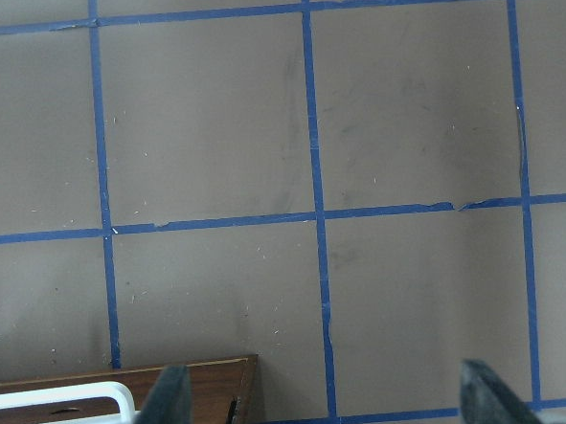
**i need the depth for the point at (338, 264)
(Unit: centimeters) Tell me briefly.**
Estimated at 51.3 cm.

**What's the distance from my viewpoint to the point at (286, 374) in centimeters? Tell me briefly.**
That's 51.4 cm.

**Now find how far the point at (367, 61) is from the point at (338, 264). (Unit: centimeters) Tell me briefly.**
23.5 cm

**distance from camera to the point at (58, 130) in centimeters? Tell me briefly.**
I'd say 51.0 cm.

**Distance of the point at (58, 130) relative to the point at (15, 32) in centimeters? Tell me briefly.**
~12.3 cm

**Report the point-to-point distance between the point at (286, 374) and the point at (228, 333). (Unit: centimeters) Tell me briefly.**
About 8.3 cm, straight-line.

